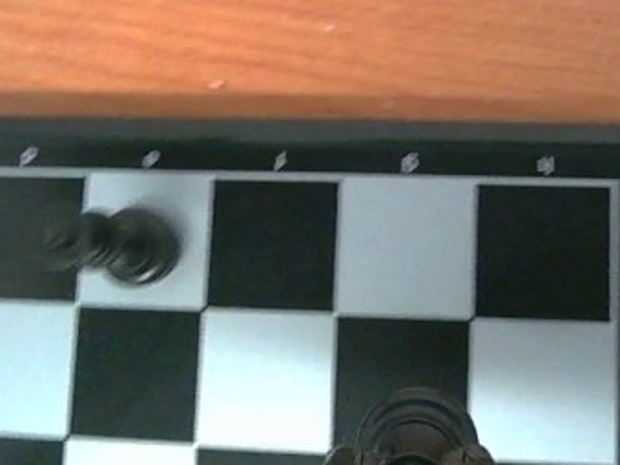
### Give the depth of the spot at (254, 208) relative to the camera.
0.174 m.

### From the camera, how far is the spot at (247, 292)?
0.172 m.

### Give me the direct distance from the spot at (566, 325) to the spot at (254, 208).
0.078 m.

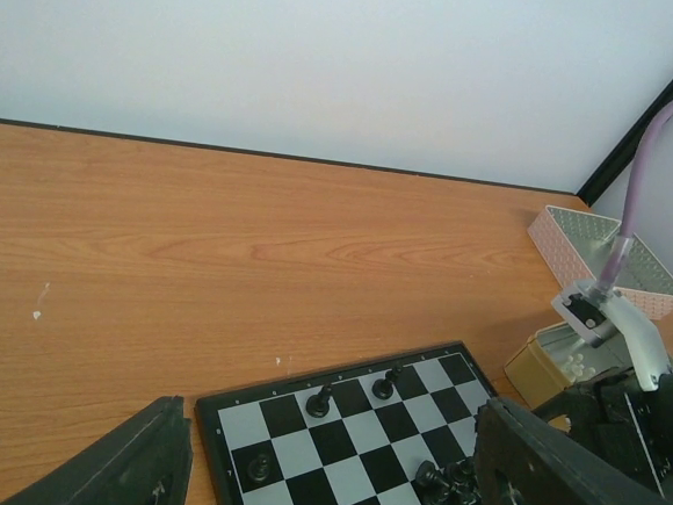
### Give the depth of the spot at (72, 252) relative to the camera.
0.426 m.

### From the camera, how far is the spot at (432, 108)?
0.721 m.

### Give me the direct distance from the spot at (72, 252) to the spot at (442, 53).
0.546 m.

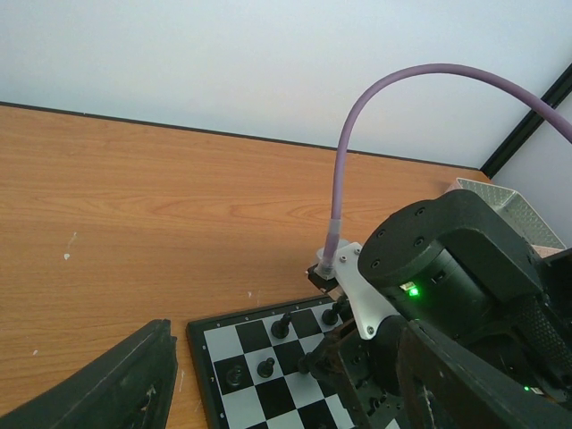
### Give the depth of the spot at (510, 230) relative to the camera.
0.176 m.

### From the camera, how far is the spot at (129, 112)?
0.618 m.

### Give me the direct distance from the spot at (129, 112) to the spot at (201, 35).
0.189 m.

